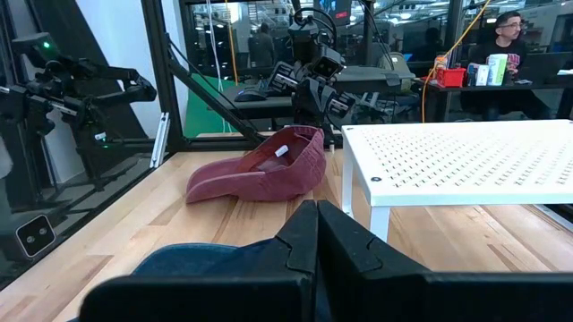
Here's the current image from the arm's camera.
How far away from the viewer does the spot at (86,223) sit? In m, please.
0.46m
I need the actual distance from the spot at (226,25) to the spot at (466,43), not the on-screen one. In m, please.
2.80m
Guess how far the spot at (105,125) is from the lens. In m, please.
0.83m
